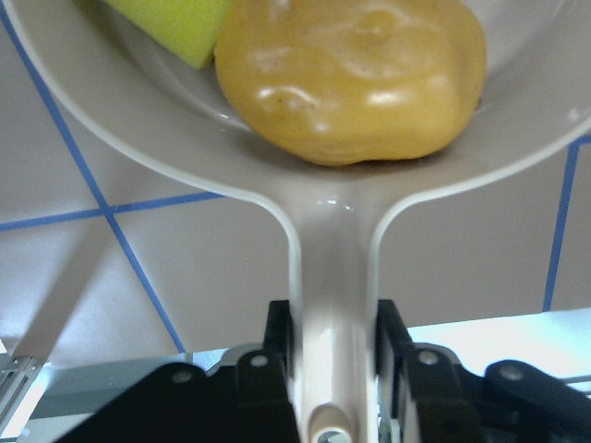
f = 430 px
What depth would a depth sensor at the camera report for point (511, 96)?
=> About 17.5 cm
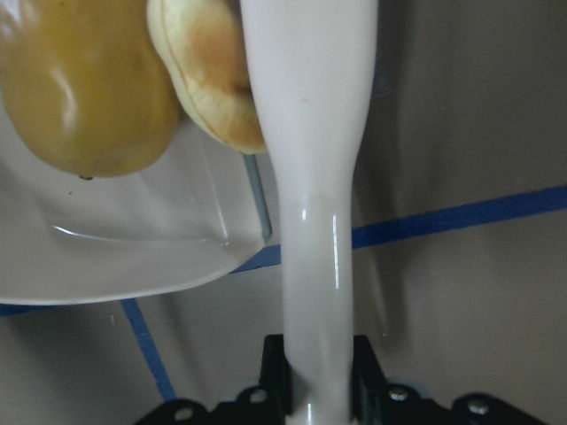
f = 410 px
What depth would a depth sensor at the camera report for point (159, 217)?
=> About 20.0 cm
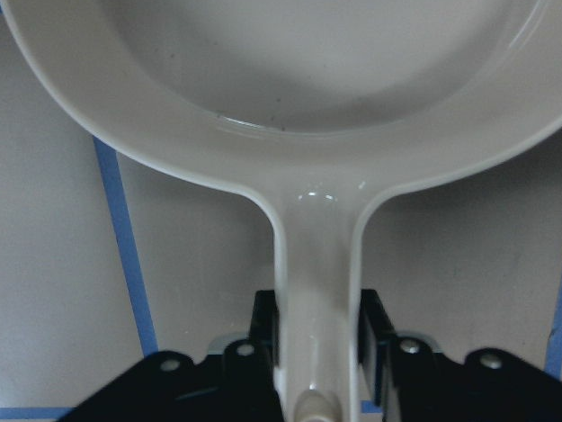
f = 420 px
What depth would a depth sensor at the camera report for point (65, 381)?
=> About 26.0 cm
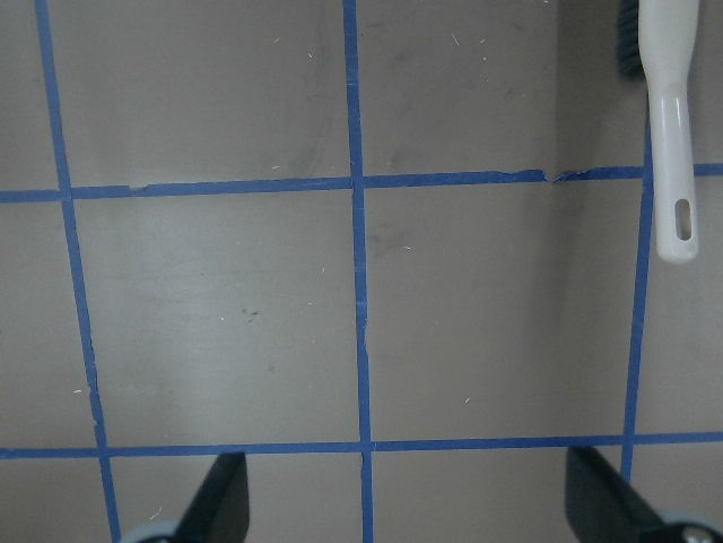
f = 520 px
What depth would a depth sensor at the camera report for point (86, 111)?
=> About 42.5 cm
